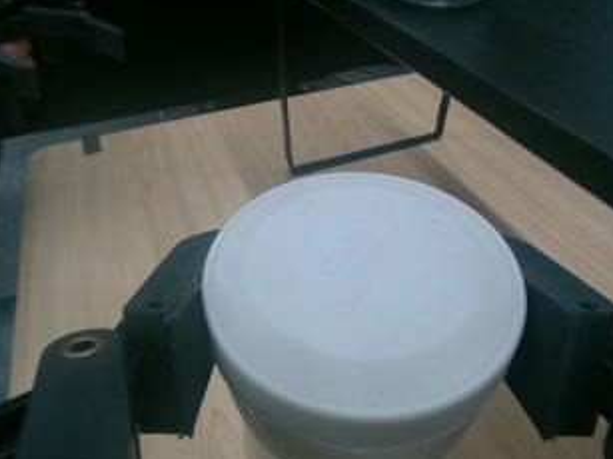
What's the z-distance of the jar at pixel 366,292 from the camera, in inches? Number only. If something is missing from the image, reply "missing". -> 3.2
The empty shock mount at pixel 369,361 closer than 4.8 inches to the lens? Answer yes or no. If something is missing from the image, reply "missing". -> missing
